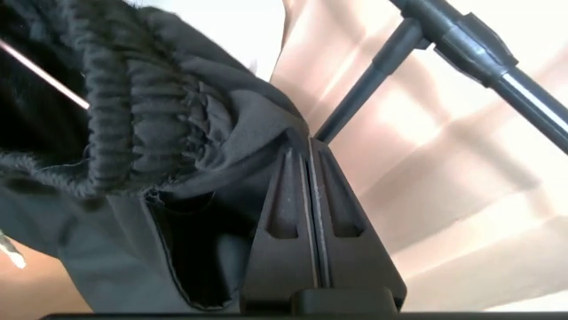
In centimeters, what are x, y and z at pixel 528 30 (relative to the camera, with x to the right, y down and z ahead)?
(26.9, -14.6, 30.7)

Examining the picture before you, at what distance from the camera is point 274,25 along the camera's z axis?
0.526m

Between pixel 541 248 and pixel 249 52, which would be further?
pixel 249 52

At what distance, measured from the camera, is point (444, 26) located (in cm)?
19.6

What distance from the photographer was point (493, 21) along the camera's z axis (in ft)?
1.063

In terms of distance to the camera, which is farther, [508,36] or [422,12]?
[508,36]

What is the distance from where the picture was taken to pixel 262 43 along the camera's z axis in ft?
1.842

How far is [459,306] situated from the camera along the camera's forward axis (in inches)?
20.99

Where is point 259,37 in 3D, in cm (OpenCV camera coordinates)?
(-4.5, -24.5, 55.4)

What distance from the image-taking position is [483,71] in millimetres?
190

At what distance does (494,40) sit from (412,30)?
5.3 cm

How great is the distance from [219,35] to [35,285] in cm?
104.8

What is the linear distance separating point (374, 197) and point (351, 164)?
0.079m

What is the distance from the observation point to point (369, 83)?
25.1 centimetres

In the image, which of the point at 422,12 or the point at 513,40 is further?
the point at 513,40

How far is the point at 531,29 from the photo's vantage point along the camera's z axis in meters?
0.306

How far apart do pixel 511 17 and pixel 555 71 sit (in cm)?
7.6

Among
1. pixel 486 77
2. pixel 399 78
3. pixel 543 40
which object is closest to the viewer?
pixel 486 77

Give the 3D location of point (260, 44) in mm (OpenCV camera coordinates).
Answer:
(-45, -236, 565)

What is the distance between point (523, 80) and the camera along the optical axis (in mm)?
182

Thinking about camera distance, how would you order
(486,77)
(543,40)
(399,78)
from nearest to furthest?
(486,77)
(543,40)
(399,78)

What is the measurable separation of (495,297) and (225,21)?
682 mm

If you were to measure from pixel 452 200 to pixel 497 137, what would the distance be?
0.417 feet
